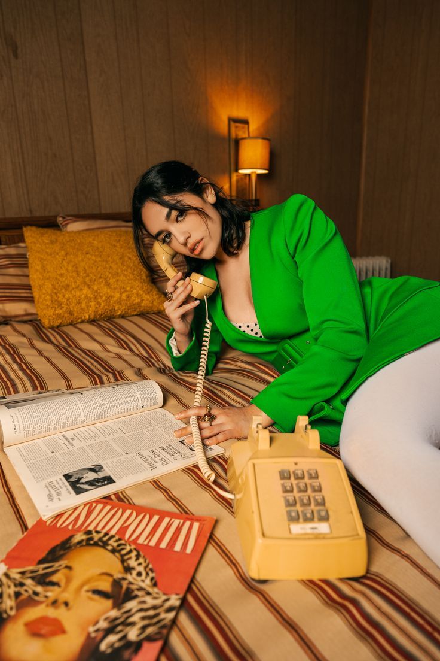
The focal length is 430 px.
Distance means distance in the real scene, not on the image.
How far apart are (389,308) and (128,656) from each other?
952mm

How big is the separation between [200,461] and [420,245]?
302cm

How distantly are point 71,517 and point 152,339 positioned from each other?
3.21ft

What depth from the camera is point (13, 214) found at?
2301mm

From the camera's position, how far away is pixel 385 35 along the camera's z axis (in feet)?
10.5

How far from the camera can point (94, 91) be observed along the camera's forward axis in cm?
238

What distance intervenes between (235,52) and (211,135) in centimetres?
55

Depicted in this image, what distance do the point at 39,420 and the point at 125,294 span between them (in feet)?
3.10

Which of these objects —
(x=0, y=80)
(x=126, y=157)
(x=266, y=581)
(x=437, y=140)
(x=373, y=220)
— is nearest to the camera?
(x=266, y=581)

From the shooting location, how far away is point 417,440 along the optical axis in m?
0.72

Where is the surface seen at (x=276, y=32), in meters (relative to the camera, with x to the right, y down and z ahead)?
(0.38, -2.02, 2.92)

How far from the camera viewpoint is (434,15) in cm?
287

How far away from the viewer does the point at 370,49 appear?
10.8ft

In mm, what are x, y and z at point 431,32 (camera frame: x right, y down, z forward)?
(1433, -2015, 2912)

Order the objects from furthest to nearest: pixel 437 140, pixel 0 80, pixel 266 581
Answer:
pixel 437 140
pixel 0 80
pixel 266 581

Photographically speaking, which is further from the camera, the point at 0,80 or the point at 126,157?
the point at 126,157

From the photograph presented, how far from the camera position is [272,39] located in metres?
2.91

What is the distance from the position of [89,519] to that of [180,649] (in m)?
0.25

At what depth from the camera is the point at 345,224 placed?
11.8ft

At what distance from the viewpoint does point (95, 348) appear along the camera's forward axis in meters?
1.55

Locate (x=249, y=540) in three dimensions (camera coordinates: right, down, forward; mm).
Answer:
(39, 279, 571)

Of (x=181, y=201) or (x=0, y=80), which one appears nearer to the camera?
(x=181, y=201)

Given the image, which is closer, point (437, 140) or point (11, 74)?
point (11, 74)
